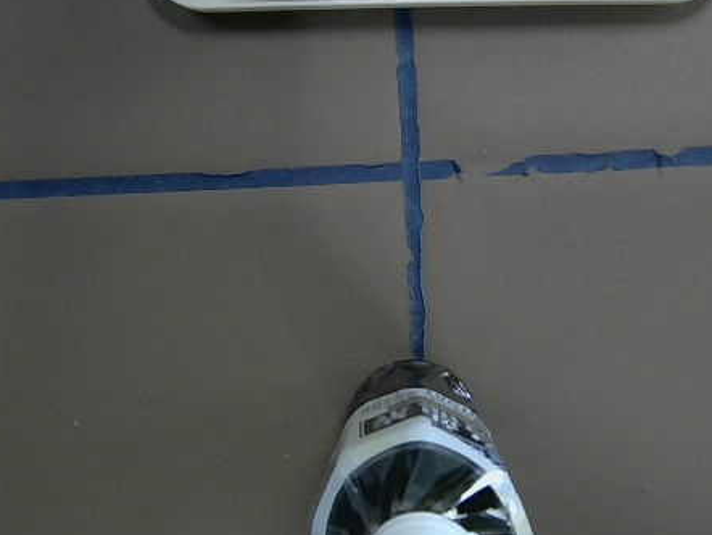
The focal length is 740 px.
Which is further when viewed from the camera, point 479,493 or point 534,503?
point 534,503

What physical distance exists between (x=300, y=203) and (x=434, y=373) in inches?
4.40

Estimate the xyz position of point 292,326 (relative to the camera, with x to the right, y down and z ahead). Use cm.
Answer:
(-3.3, 3.1, 39.3)

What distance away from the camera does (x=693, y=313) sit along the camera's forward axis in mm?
379

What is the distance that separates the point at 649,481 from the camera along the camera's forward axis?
381mm

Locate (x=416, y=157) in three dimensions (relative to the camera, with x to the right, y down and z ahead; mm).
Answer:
(32, -58, 388)

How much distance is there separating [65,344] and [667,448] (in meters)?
0.316

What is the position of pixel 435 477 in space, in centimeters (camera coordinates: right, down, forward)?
(2.2, 5.7, 20.8)

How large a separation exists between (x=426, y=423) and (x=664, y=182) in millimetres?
225

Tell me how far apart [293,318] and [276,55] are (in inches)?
5.54

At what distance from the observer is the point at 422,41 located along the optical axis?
1.274 feet

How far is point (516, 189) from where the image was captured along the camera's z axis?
1.263ft

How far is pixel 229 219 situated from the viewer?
1.296ft

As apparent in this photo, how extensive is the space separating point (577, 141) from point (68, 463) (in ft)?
1.038

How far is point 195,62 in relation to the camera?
0.396 m

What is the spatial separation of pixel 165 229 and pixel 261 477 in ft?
0.458

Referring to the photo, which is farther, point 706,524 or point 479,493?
point 706,524

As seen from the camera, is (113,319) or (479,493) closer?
(479,493)

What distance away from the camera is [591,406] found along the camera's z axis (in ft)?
1.255

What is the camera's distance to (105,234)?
0.399 m

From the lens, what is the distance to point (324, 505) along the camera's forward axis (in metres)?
0.217
